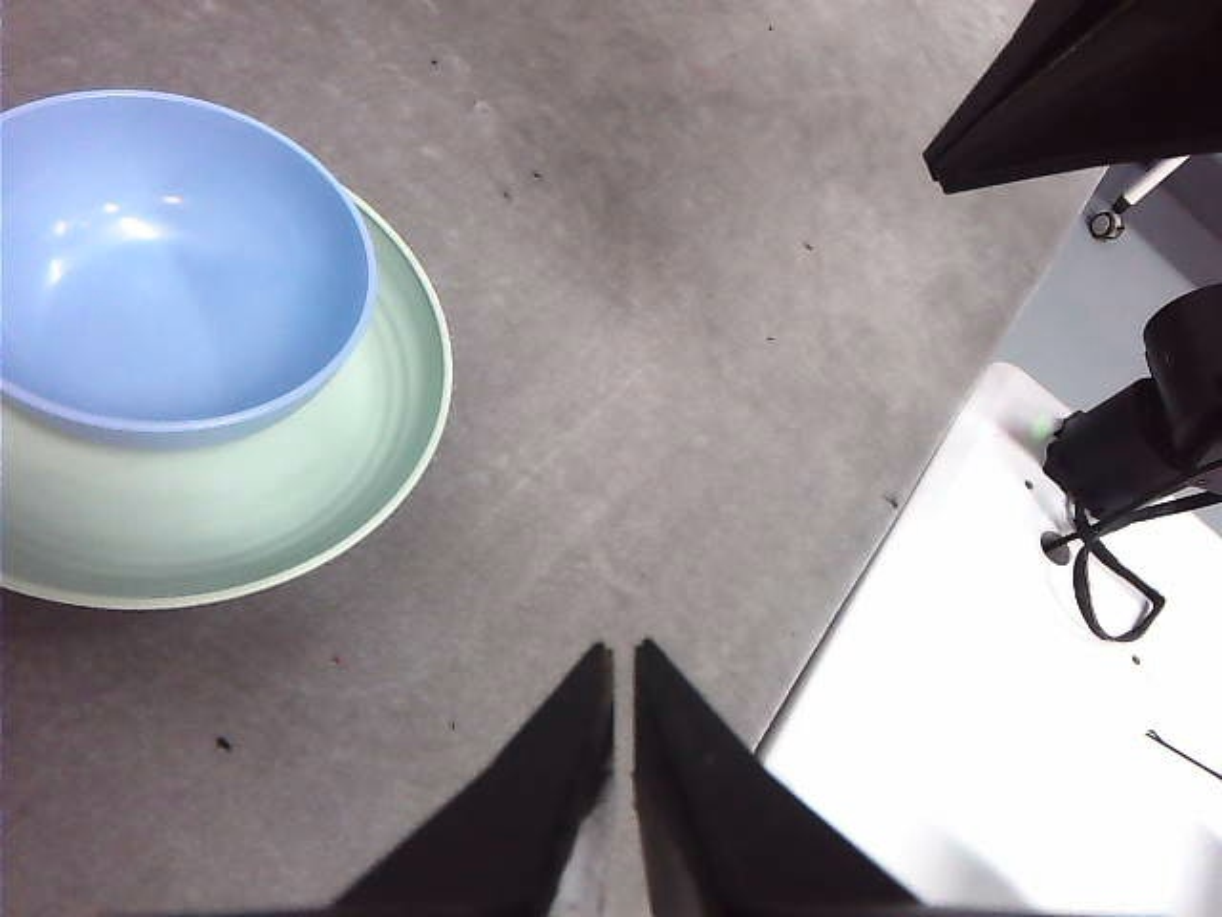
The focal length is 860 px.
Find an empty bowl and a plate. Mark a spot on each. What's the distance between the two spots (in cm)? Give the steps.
Empty bowl: pixel (168, 258), depth ≈ 30.6 cm
Plate: pixel (251, 497), depth ≈ 29.2 cm
Gap across the image ≈ 9.0 cm
Depth gap = 30.6 - 29.2 = 1.4 cm
Straight-line distance = √(gap across the image² + depth gap²) = √(9.0² + 1.4²) = 9.1 cm
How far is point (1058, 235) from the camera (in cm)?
62.3
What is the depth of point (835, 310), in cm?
49.4
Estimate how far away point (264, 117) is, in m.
0.394
